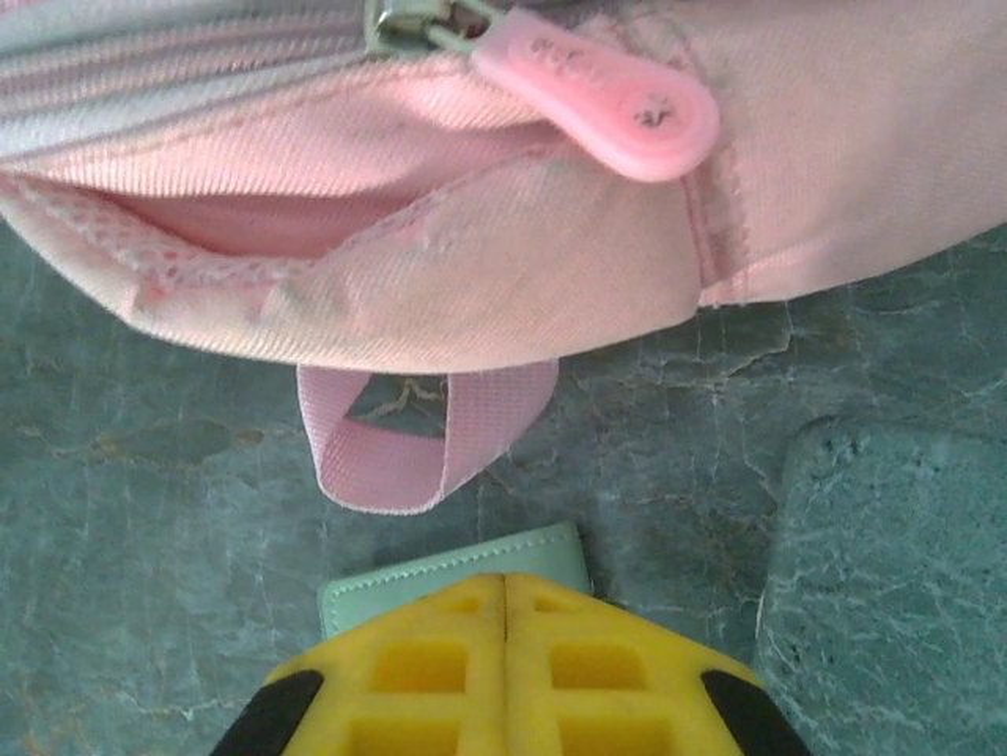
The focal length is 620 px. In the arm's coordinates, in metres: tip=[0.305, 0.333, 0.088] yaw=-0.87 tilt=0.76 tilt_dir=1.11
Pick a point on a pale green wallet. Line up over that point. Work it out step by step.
Pale green wallet: pixel (546, 552)
Going straight down, the gripper lands at: (607, 568)
Error right in the image ≈ -0.012 m
Error up in the image ≈ 0.004 m
Image right, in the arm's axes = (cos(yaw), sin(yaw)) = (cos(-0.87), sin(-0.87)) = (0.645, -0.764)
Image up, in the arm's axes = (-sin(yaw), cos(yaw)) = (0.764, 0.645)
Move = error right × image right + error up × image up = -0.012 × (0.645, -0.764) + 0.004 × (0.764, 0.645) = (-0.005, 0.012) m
New position = tip + move = (0.305, 0.333) + (-0.005, 0.012) = (0.300, 0.345) m
Distance to move = √((-0.005)² + 0.012²) = 0.013 m
Lined up before moving (within 0.02 m)? 0.013 < 0.02, so yes
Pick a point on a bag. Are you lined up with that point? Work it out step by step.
Bag: pixel (526, 196)
Going straight down, the gripper lands at: (607, 568)
Error right in the image ≈ 0.010 m, ignoring height (the point only appears left of the landing spot because of the viewpoint)
Error up in the image ≈ 0.054 m
Image right, in the arm's axes = (cos(yaw), sin(yaw)) = (cos(-0.87), sin(-0.87)) = (0.645, -0.764)
Image up, in the arm's axes = (-sin(yaw), cos(yaw)) = (0.764, 0.645)
Move = error right × image right + error up × image up = 0.010 × (0.645, -0.764) + 0.054 × (0.764, 0.645) = (0.048, 0.027) m
New position = tip + move = (0.305, 0.333) + (0.048, 0.027) = (0.353, 0.360) m
Distance to move = √(0.048² + 0.027²) = 0.055 m
Lined up (within 0.02 m)? 0.055 ≥ 0.02, so no
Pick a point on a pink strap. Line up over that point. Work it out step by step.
Pink strap: pixel (372, 468)
Going straight down, the gripper lands at: (607, 568)
Error right in the image ≈ -0.051 m
Error up in the image ≈ 0.025 m
Image right, in the arm's axes = (cos(yaw), sin(yaw)) = (cos(-0.87), sin(-0.87)) = (0.645, -0.764)
Image up, in the arm's axes = (-sin(yaw), cos(yaw)) = (0.764, 0.645)
Move = error right × image right + error up × image up = -0.051 × (0.645, -0.764) + 0.025 × (0.764, 0.645) = (-0.014, 0.055) m
New position = tip + move = (0.305, 0.333) + (-0.014, 0.055) = (0.291, 0.388) m
Distance to move = √((-0.014)² + 0.055²) = 0.057 m
Lined up before moving (within 0.02 m)? 0.057 ≥ 0.02, so no
